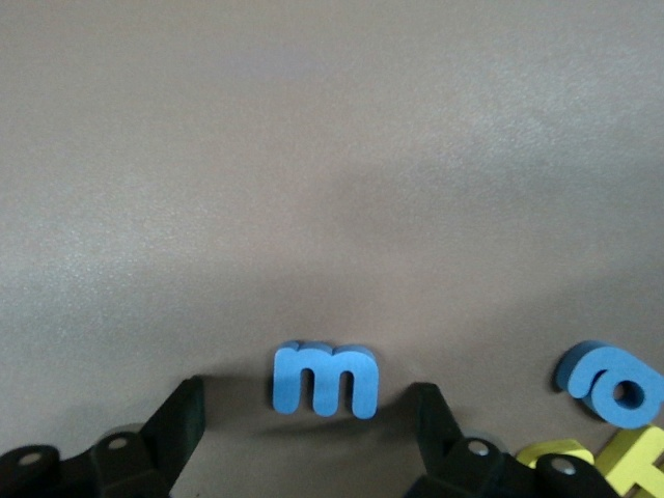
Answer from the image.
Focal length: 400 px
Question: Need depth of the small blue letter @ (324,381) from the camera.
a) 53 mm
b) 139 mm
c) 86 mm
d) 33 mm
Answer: b

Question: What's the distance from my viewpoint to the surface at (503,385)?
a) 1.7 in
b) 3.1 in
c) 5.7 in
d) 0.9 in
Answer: c

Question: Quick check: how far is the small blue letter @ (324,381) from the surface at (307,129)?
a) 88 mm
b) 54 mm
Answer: a

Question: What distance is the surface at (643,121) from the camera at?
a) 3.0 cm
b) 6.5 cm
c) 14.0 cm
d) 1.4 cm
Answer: c

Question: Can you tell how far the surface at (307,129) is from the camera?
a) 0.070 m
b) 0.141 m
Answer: b

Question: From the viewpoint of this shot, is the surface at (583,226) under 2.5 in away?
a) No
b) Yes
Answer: a

